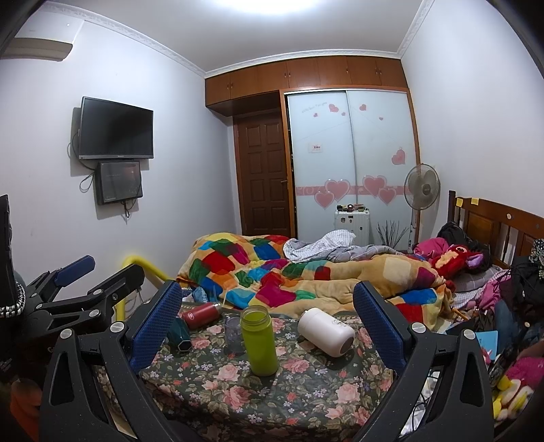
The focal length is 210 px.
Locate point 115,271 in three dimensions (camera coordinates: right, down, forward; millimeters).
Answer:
(-1095, 338, 1224)

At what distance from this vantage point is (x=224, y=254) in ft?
3.71

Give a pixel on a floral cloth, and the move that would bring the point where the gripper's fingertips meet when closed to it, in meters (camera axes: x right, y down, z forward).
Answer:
(289,390), offset (0.050, 0.314, 0.213)

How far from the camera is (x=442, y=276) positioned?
71.1cm

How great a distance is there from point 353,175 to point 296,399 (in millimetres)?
2229

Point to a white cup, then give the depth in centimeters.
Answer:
[325,332], 42.1 centimeters

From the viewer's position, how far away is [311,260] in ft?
3.60

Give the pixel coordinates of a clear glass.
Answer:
(232,332)

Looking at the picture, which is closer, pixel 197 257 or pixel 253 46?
pixel 197 257

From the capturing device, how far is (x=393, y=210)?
2052mm

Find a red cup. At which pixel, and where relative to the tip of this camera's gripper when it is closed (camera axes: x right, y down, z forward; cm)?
(200, 315), offset (-19.5, 23.4, 44.2)

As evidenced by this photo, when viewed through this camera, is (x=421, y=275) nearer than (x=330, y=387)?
No

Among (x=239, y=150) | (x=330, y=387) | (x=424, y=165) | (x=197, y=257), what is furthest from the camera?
(x=239, y=150)

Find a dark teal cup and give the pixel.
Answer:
(179, 335)

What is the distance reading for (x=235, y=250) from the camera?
120.6 centimetres

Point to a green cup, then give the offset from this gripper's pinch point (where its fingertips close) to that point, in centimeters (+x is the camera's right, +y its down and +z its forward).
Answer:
(258, 339), offset (-1.3, 17.9, 22.6)

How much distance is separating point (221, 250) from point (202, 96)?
2.25 metres

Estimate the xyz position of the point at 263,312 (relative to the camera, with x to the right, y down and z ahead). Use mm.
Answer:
(-4, 166, 375)

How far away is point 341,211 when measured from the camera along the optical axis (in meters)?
2.02

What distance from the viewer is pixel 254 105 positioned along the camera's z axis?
258.2 cm

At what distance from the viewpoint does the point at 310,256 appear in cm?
113.3

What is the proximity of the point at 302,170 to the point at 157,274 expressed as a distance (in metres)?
1.84

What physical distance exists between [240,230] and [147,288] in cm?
198.7
